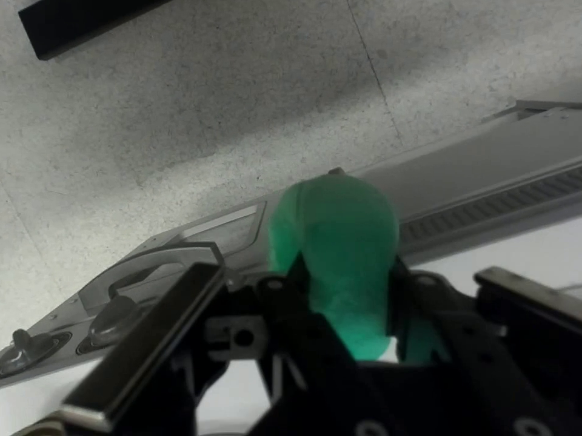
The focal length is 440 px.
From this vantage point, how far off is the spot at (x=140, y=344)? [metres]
I'd say 0.096 metres.

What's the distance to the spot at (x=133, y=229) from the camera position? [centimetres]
72.4 centimetres.

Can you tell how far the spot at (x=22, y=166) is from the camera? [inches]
Close to 28.4 inches.

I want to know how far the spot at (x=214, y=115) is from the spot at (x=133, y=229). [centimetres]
Straight line: 23.6 centimetres.

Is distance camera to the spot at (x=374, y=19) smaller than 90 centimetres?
yes

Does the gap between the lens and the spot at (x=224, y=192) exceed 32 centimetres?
yes

